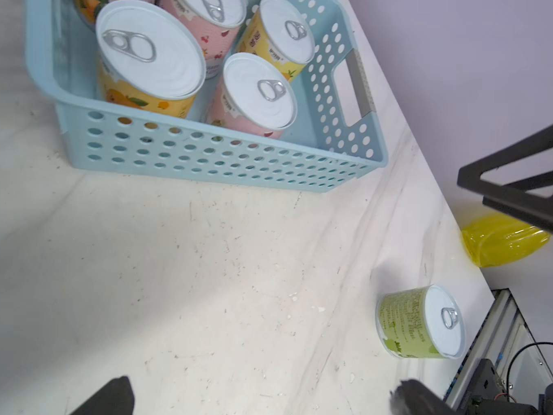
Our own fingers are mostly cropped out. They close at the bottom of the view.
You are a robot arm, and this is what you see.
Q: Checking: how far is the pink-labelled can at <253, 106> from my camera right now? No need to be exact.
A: 237 mm.
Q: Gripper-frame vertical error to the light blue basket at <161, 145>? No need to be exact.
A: Up 56 mm.
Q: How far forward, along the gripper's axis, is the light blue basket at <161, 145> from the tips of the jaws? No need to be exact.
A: 139 mm.
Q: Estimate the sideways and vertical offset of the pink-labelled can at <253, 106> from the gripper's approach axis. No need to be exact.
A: Left 12 mm; up 77 mm.
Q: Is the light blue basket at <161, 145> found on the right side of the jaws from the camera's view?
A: No.
